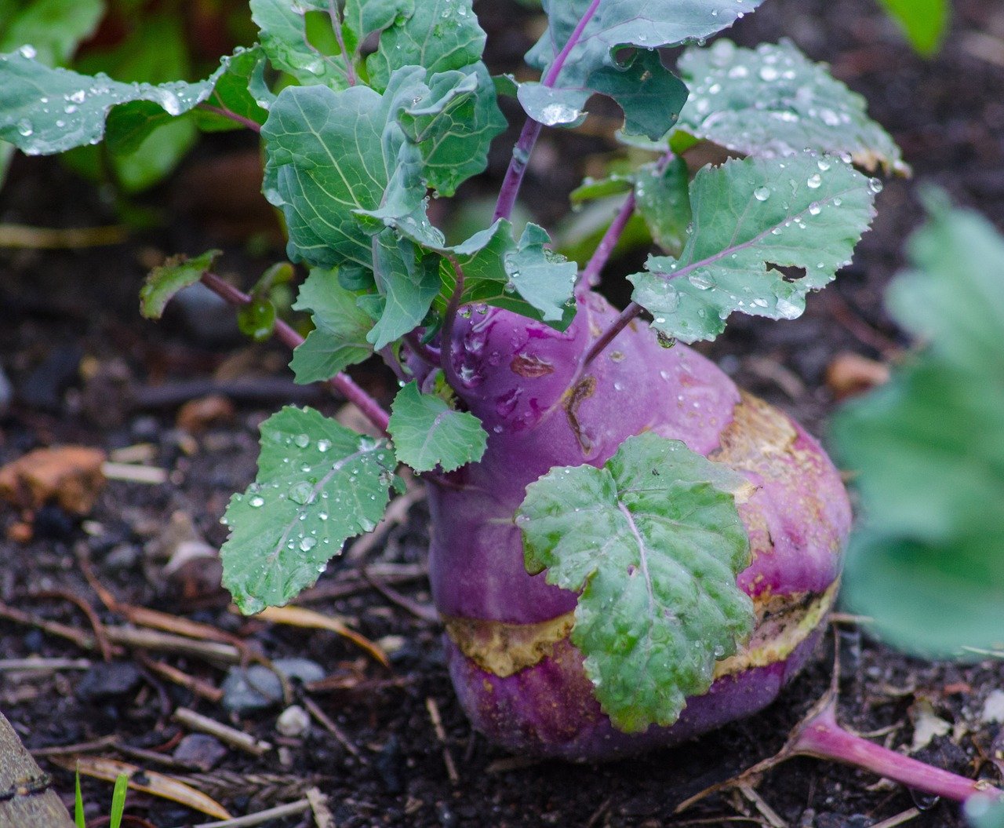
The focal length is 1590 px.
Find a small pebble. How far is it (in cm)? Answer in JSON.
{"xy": [107, 681], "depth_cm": 42.7}
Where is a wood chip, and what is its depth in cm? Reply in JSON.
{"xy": [143, 782], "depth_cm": 39.6}
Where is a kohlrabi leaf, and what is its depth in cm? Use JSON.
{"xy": [645, 572], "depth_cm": 32.3}
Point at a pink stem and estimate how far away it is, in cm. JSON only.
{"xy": [879, 759], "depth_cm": 36.4}
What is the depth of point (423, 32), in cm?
36.3
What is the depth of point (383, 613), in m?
0.46
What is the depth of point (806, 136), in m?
0.41
